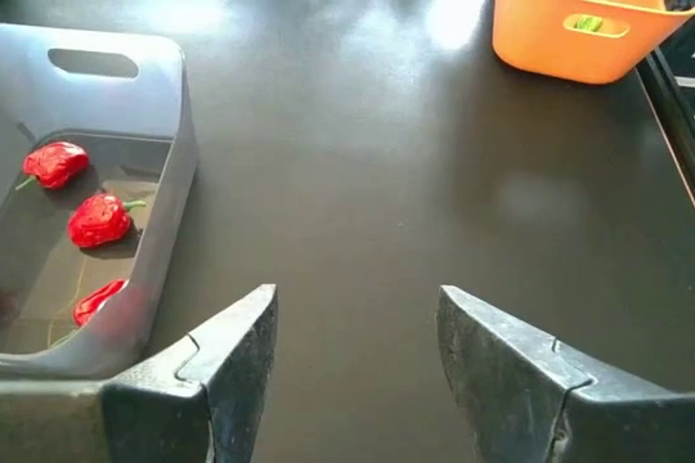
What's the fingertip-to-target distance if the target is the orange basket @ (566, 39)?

35 centimeters

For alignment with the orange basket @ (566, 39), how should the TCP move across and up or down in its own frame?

right: 19 centimeters; up: 9 centimeters

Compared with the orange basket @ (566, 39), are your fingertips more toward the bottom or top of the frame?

bottom

